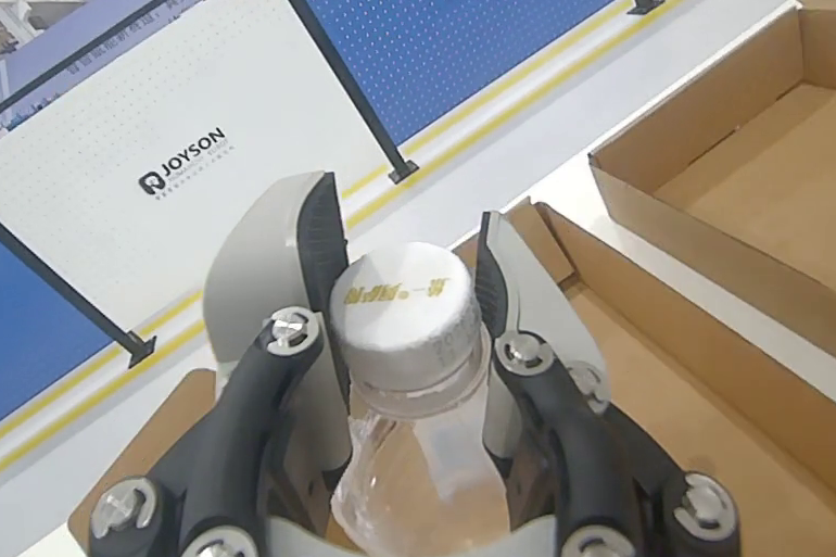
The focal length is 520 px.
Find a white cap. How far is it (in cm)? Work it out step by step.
Position in the image: (403, 311)
Edge pixels: (390, 247), (422, 391)
Span in the image = sqrt((422 - 390)^2 + (391 - 247)^2) = 148 px
Actual span ≈ 3.5 cm
Distance from the camera = focal length * actual span / span in the image = 520 * 3.5 / 148 = 12.3 cm
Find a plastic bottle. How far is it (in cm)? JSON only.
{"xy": [427, 406], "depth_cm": 11.9}
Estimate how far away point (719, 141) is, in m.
0.408
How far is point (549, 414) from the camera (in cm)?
8.1
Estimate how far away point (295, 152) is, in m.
2.275
